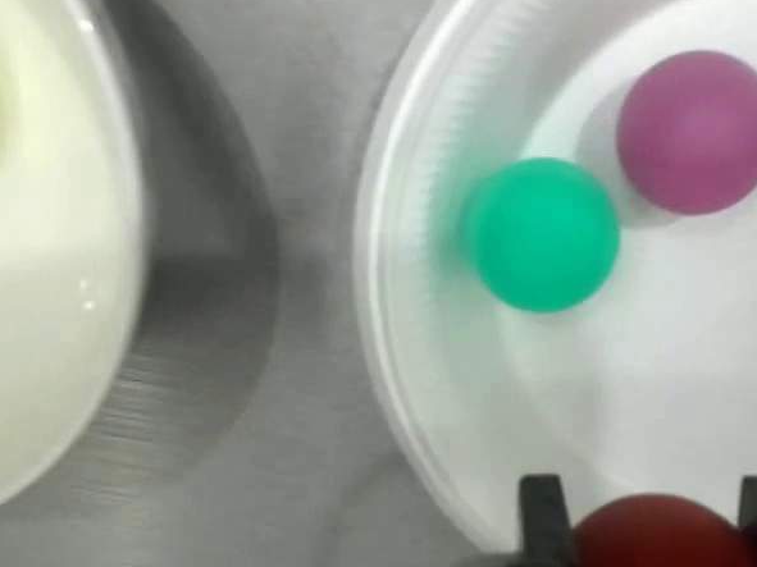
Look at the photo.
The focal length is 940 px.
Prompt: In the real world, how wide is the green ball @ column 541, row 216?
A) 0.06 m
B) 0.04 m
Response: B

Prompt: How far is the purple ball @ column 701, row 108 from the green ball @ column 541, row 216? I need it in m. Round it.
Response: 0.05 m.

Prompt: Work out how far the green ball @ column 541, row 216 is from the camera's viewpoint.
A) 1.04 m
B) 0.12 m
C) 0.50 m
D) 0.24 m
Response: D

